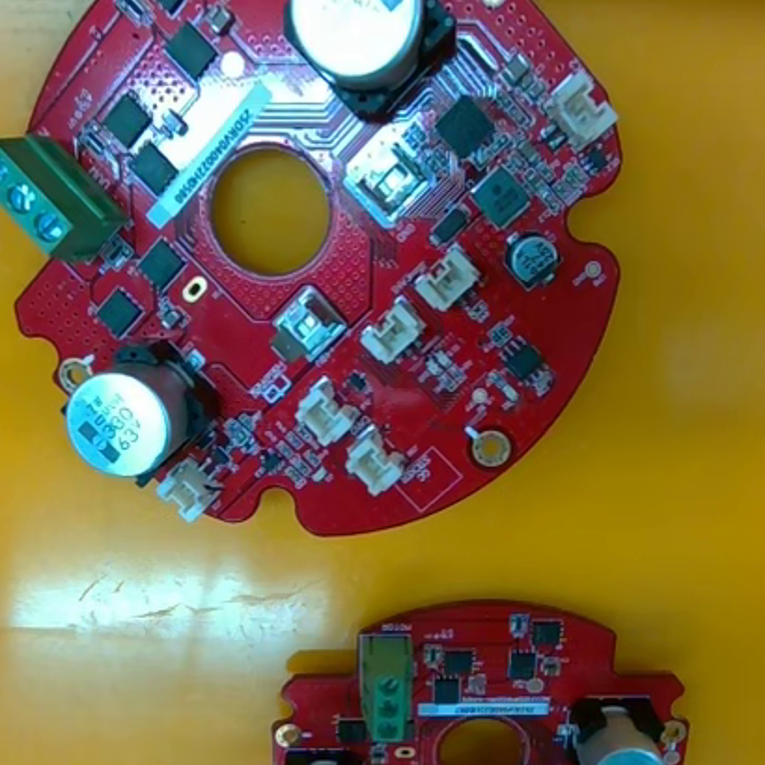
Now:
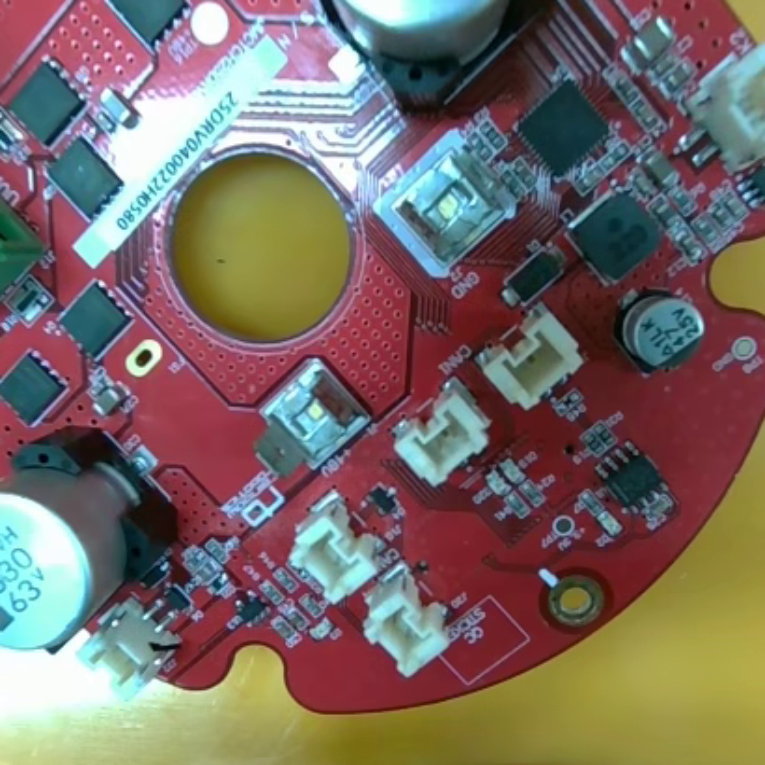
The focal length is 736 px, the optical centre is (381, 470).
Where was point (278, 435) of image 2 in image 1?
[285, 338]
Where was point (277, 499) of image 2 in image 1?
[286, 383]
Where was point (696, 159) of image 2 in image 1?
[552, 144]
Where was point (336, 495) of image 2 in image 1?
[326, 379]
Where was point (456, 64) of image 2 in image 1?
[387, 91]
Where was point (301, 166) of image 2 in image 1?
[295, 157]
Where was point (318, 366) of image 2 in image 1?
[310, 290]
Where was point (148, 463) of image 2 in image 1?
[199, 362]
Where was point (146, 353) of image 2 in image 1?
[196, 286]
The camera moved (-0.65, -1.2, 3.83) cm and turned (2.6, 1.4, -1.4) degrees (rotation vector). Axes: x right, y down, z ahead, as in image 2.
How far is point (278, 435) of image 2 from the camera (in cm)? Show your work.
Same point in image 1: (285, 338)
Lens distortion: small
Without the rotation = (285, 338) rotated by (-2.6, -1.4, 1.4) degrees = (270, 369)
Disparity in y = 369 - 435 = -66 px
Pixels from centre = 369 - 470 = -101 px
Depth = (focal length × move down - pixels from centre × move ahead) / disparity = (736 × (-1.2) - (-101) × 3.83) / (-66) = (-883.2 - (-386.83)) / (-66) = -496.37 / (-66) = 7.5 cm
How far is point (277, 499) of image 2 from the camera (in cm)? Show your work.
Same point in image 1: (286, 383)
Lens distortion: small
Without the rotation = (286, 383) rotated by (-2.6, -1.4, 1.4) degrees = (270, 414)
Disparity in y = 414 - 499 = -85 px
Pixels from centre = 414 - 470 = -56 px
Depth = (focal length × move down - pixels from centre × move ahead) / disparity = (736 × (-1.2) - (-56) × 3.83) / (-85) = (-883.2 - (-214.48)) / (-85) = -668.72 / (-85) = 7.9 cm
